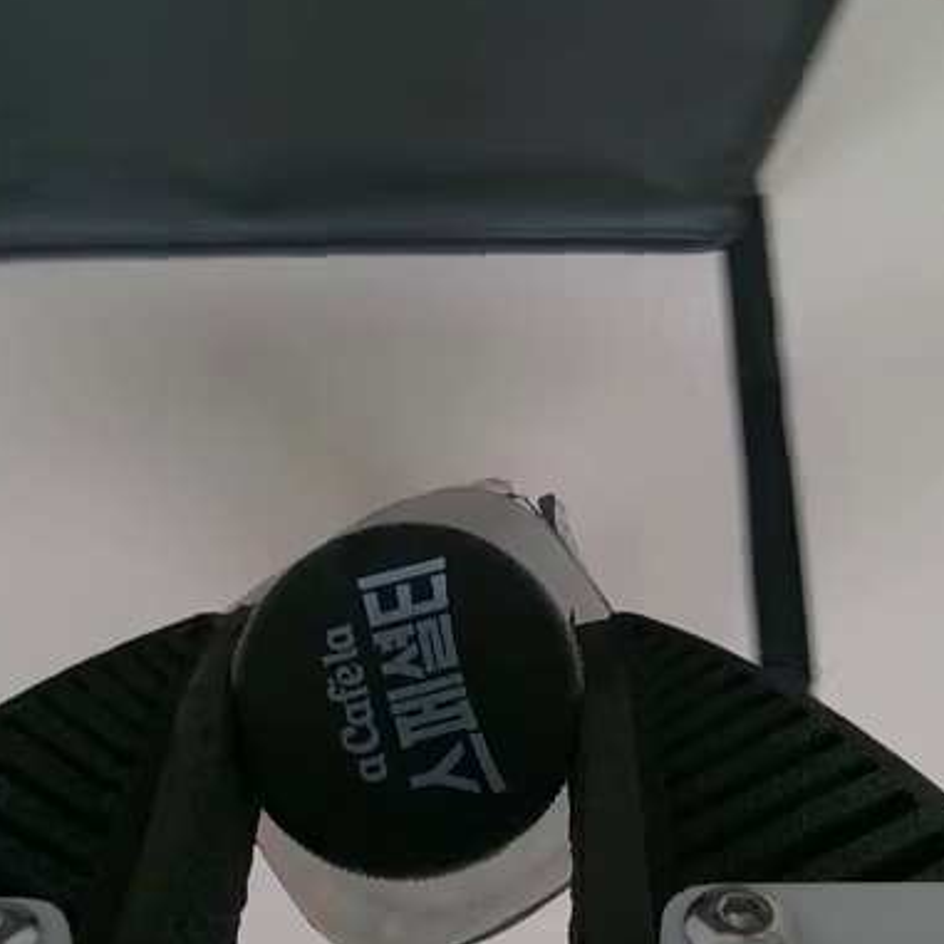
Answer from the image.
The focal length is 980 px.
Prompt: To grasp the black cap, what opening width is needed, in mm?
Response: 36

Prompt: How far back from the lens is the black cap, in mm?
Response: 101

